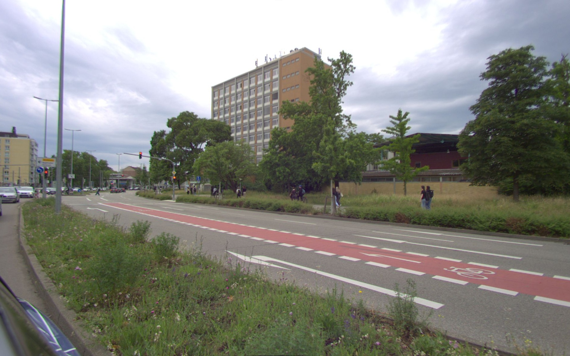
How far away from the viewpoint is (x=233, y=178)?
47.2 metres

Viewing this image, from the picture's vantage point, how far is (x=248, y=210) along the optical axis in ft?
76.8

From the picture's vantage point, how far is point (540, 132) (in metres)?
20.7

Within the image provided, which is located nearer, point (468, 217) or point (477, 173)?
point (468, 217)

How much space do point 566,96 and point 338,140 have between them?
19.1 metres

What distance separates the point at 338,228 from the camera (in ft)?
41.2

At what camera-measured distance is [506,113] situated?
20.1 m

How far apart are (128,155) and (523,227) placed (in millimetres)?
37331

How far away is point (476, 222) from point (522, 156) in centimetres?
1164

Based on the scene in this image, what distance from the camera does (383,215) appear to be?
592 inches

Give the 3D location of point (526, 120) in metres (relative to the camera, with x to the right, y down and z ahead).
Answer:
(15.49, -3.45, 18.64)

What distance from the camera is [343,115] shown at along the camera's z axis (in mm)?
33521

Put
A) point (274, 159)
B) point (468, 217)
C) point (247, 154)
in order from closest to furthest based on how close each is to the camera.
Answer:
point (468, 217), point (274, 159), point (247, 154)

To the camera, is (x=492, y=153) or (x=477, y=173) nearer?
(x=492, y=153)

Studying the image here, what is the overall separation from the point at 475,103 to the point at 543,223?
50.8 ft

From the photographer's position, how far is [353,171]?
30975mm

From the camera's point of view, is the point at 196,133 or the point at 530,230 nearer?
the point at 530,230

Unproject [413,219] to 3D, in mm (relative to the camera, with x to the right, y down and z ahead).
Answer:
(6225, 1917, 13876)

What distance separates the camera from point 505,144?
19.3 metres

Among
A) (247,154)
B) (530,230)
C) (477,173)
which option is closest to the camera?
(530,230)

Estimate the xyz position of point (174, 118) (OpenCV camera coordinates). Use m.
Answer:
(-25.92, -13.92, 72.48)

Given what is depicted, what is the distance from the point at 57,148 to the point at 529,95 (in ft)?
96.3

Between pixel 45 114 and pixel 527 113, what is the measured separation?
163 feet
